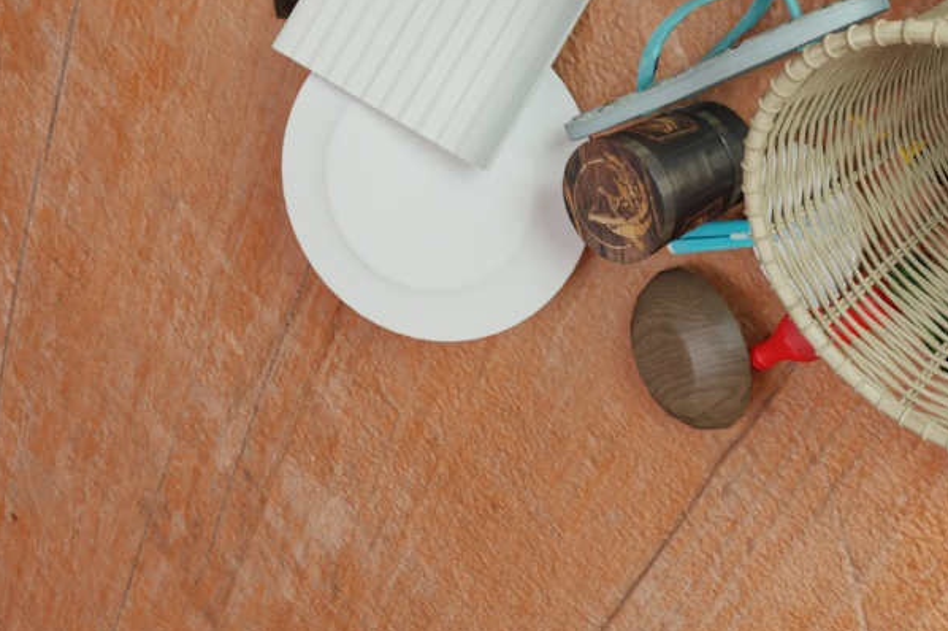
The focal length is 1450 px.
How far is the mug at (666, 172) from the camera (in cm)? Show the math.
Edge pixels: (563, 198), (747, 129)
Real size across the line of sight ≈ 12.6 cm
Size in the image = √((747 − 563)² + (198 − 129)²) = 197 px
Depth = focal length × real size ÷ size in the image = 1450 × 12.6 ÷ 197 = 92.7 cm
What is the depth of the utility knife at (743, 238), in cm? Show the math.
Edge pixels: (674, 240), (808, 226)
Real size across the line of sight ≈ 8.6 cm
Size in the image = √((808 − 674)² + (240 − 226)²) = 135 px
Depth = focal length × real size ÷ size in the image = 1450 × 8.6 ÷ 135 = 92.4 cm
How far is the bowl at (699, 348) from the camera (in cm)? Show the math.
Edge pixels: (664, 270), (717, 429)
Real size across the line of sight ≈ 11.5 cm
Size in the image = √((717 − 664)² + (429 − 270)²) = 168 px
Depth = focal length × real size ÷ size in the image = 1450 × 11.5 ÷ 168 = 99.3 cm
